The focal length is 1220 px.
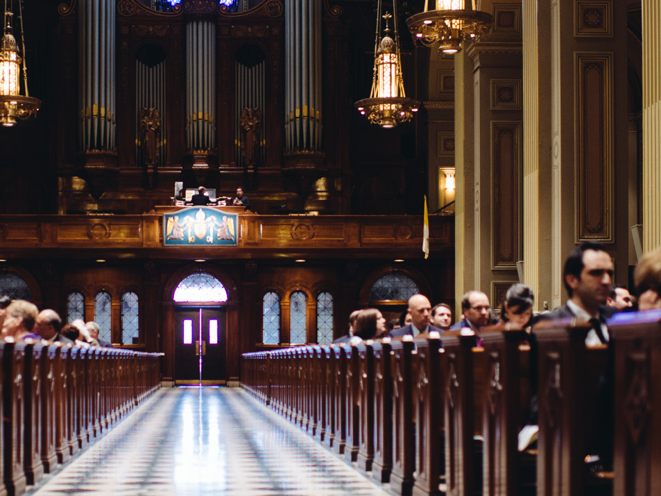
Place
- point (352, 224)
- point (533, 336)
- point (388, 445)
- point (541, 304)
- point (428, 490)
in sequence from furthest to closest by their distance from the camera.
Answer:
point (352, 224)
point (541, 304)
point (388, 445)
point (428, 490)
point (533, 336)

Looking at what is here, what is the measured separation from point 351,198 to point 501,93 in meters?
7.93

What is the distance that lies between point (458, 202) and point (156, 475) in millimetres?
11766

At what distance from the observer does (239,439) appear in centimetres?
1200

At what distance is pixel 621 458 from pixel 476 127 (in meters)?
14.3

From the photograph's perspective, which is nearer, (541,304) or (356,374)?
(356,374)

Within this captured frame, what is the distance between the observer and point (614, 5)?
13580mm

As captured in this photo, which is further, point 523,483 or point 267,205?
point 267,205

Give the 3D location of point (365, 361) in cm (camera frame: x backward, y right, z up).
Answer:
(-951, 27, -86)

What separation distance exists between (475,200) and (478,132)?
132 cm

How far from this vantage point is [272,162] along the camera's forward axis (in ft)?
83.2

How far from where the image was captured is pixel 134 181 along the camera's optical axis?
25.1 metres

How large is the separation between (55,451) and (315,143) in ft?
52.0

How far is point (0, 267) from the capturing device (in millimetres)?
23341

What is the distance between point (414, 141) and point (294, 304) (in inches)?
177

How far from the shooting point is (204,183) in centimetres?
2513

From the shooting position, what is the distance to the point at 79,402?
11481 mm

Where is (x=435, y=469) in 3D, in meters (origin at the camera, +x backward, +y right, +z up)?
(-6.99, 0.58, -1.23)

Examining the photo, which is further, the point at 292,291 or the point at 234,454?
the point at 292,291

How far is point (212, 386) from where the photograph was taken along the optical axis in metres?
25.0

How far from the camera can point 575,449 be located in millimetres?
4506

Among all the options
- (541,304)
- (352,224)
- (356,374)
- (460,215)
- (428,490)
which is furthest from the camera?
(352,224)

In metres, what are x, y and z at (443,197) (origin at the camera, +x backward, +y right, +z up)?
(-24.36, 2.21, 1.00)
